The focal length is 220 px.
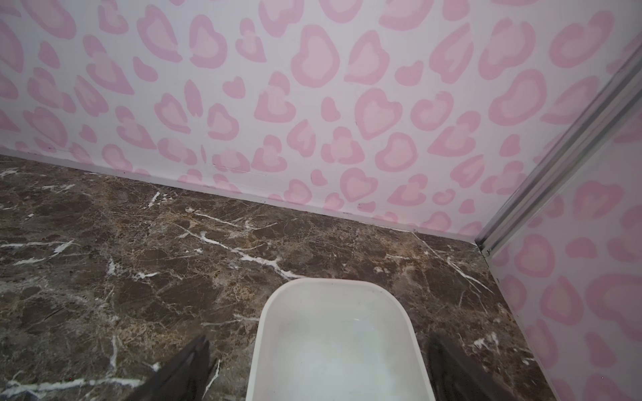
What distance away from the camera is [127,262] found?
12.64 inches

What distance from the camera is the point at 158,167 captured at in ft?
1.535

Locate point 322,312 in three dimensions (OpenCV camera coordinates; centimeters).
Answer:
(0.5, 13.8, 30.0)

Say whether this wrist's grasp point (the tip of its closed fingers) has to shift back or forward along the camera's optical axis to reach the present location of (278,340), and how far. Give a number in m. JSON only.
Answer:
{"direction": "forward", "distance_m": 0.181}

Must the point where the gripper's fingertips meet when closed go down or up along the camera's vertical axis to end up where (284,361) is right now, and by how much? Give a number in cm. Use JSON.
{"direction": "down", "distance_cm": 12.5}

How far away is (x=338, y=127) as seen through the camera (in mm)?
381

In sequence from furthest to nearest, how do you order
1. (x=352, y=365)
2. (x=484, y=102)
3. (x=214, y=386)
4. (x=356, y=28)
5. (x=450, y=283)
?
(x=450, y=283) → (x=484, y=102) → (x=356, y=28) → (x=352, y=365) → (x=214, y=386)

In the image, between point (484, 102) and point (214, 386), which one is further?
point (484, 102)

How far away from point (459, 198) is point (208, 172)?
0.502 meters

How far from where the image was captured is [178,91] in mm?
373

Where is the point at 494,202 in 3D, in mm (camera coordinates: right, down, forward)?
(341, 2, 434)

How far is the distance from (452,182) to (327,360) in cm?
35.0

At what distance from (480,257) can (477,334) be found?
0.154 meters

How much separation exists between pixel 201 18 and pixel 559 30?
46.8 cm

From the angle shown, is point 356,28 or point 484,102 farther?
point 484,102

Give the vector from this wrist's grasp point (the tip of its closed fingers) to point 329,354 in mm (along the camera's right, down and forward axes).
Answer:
(13, 125, 181)

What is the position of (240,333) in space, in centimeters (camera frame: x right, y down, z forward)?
(-9.6, 15.3, 27.9)

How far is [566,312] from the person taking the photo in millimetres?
337

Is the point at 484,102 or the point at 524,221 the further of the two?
the point at 524,221

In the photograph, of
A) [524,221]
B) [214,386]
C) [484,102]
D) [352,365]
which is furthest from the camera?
[524,221]

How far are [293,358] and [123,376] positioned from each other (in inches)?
6.90

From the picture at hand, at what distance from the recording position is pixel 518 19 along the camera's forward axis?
28.1 centimetres

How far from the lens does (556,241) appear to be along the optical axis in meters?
0.362

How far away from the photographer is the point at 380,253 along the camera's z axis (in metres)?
0.400

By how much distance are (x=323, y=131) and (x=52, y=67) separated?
17.96 inches

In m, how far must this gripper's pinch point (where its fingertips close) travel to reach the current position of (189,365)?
0.049

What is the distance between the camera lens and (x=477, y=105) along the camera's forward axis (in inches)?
13.38
